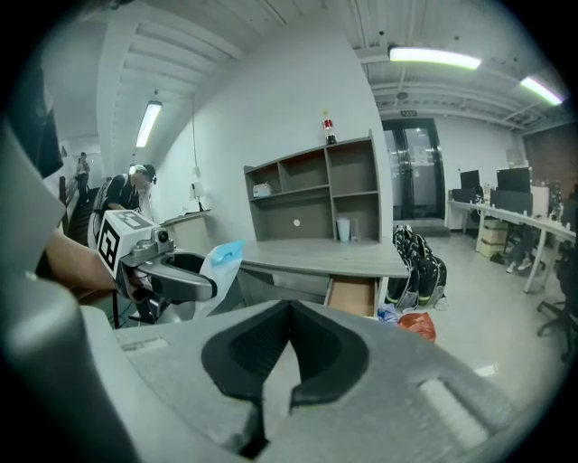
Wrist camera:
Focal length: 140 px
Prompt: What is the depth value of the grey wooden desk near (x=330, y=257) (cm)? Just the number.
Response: 62.2

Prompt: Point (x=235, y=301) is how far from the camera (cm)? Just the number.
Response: 101.9

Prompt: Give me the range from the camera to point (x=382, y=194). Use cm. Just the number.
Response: 71.3

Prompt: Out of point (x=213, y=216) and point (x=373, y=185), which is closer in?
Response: point (x=373, y=185)

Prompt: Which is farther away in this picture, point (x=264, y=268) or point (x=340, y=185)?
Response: point (x=340, y=185)

